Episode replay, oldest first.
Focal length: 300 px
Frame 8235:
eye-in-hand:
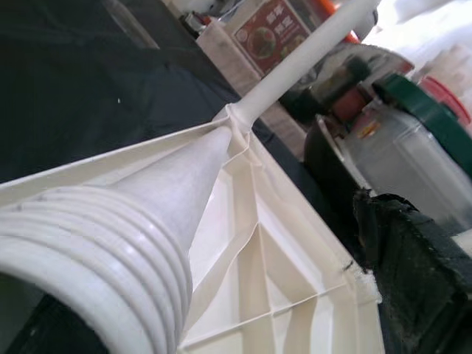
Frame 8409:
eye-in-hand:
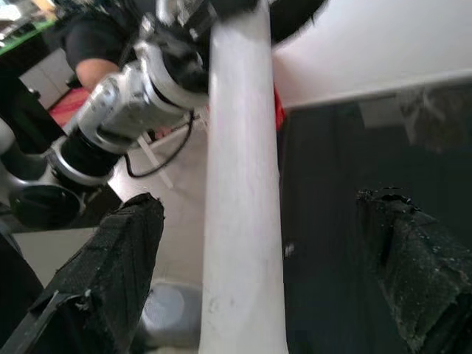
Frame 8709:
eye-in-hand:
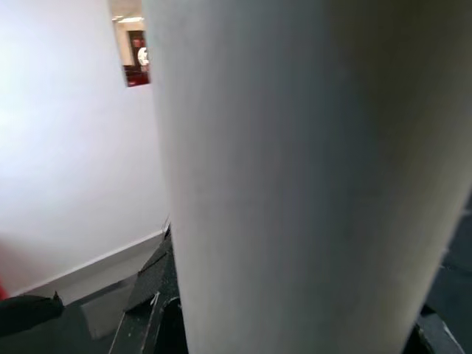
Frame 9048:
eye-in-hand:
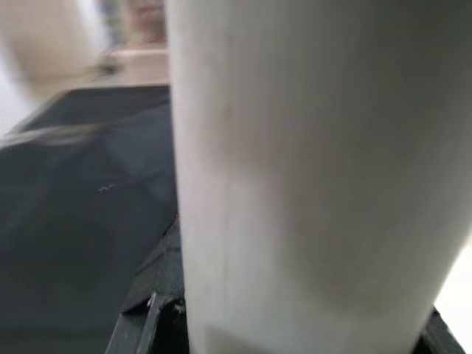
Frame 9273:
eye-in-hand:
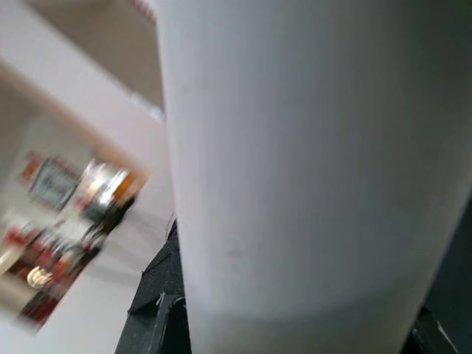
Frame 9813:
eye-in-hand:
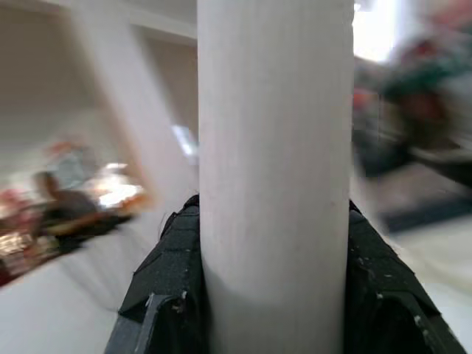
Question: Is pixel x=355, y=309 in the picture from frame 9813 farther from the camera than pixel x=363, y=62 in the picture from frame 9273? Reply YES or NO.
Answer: YES

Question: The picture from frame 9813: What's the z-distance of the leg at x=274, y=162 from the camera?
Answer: About 56 millimeters

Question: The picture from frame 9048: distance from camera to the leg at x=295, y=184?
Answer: About 47 millimeters

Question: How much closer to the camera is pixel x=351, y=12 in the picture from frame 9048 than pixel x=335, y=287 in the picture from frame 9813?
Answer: 24 millimeters

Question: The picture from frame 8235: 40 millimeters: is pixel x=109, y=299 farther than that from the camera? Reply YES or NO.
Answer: YES

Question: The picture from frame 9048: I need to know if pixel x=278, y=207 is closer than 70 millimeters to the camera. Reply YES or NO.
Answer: YES

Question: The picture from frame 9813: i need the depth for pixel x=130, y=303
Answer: About 57 millimeters

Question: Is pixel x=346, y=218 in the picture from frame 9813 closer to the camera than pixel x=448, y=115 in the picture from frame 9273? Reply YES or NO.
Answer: NO

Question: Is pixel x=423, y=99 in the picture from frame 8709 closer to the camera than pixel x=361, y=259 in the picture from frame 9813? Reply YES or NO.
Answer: YES

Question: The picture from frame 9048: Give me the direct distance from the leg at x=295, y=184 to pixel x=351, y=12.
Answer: About 25 millimeters

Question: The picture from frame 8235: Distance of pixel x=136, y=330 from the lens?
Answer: About 61 millimeters

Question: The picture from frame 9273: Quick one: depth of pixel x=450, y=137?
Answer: About 43 millimeters

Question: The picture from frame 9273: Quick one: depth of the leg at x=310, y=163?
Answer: About 42 millimeters

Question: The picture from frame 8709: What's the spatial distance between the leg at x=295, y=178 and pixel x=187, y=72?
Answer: About 24 millimeters

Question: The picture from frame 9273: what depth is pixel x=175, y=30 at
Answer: About 44 millimeters

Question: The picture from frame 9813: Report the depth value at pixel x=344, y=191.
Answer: About 62 millimeters

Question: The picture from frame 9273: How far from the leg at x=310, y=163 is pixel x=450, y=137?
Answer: About 21 millimeters

